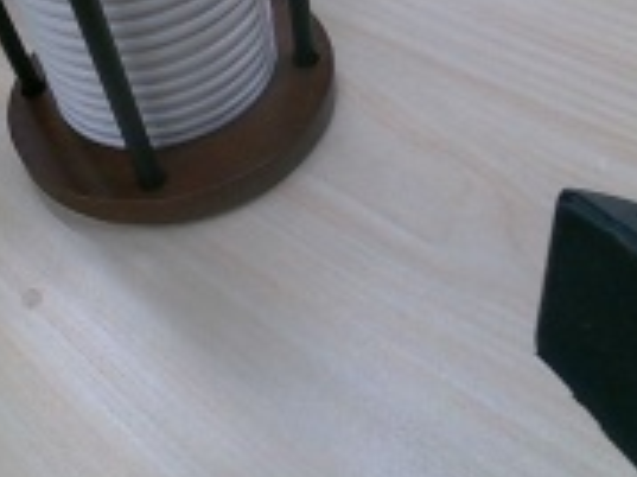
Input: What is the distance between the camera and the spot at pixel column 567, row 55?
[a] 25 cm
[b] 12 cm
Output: a
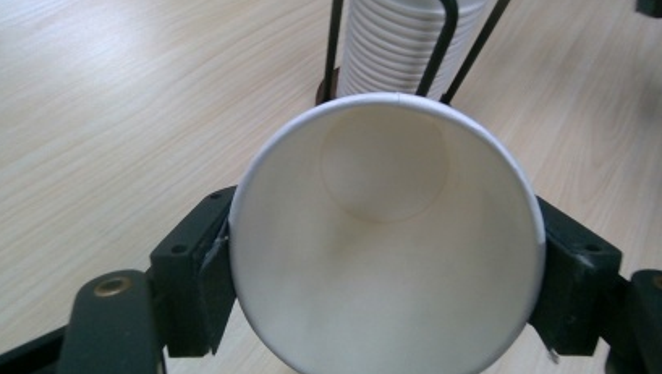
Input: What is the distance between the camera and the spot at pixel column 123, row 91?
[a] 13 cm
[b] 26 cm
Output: b
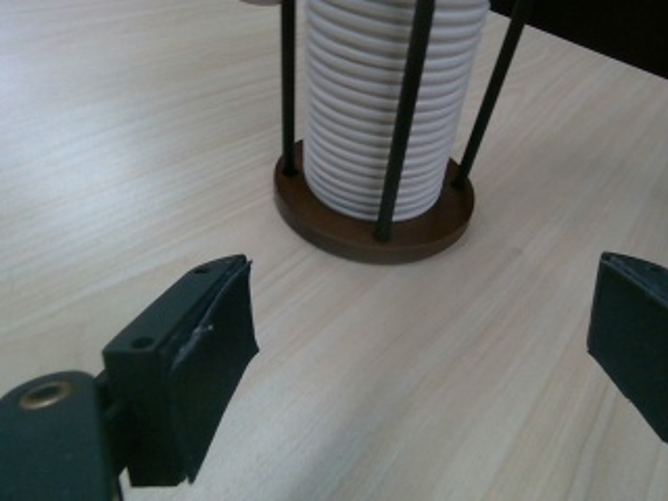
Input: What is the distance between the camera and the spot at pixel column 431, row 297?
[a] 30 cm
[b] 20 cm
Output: b
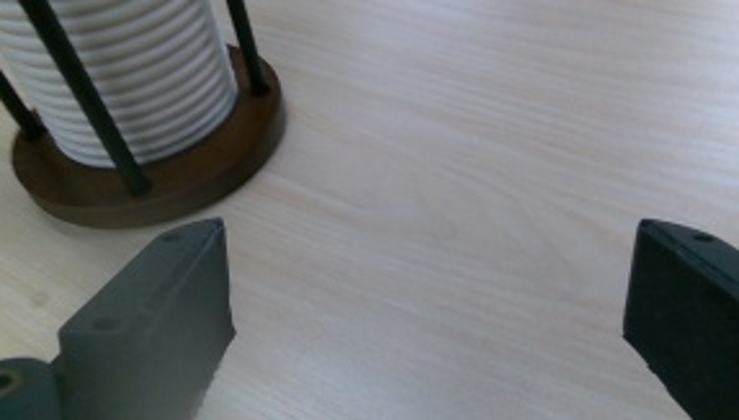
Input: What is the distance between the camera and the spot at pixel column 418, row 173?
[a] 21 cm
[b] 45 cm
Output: a
